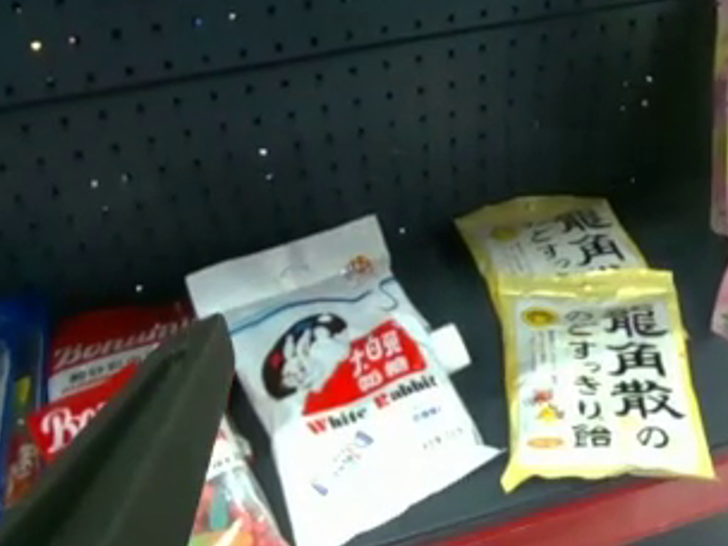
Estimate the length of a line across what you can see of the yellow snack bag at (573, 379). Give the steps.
Actual span ≈ 12.0 cm
Endpoints: (508, 383), (687, 373)
Apparent span = √((687 - 508)² + (383 - 373)²) = 179 px
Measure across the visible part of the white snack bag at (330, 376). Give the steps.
Actual span ≈ 12.4 cm
Endpoints: (257, 415), (427, 326)
Apparent span = √((427 - 257)² + (415 - 326)²) = 192 px
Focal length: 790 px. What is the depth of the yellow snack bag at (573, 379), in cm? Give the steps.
Distance from the camera = focal length · actual span / apparent span = 790 · 12.0 / 179 = 53.0 cm
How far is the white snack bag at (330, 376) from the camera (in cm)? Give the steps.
Distance from the camera = focal length · actual span / apparent span = 790 · 12.4 / 192 = 51.0 cm
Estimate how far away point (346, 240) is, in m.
0.561
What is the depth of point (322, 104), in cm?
55.8
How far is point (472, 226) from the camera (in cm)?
64.8
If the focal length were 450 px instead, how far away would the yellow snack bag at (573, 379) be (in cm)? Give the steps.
Distance from the camera = focal length · actual span / apparent span = 450 · 12.0 / 179 = 30.2 cm
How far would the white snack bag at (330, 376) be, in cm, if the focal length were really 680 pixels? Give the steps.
Distance from the camera = focal length · actual span / apparent span = 680 · 12.4 / 192 = 43.9 cm
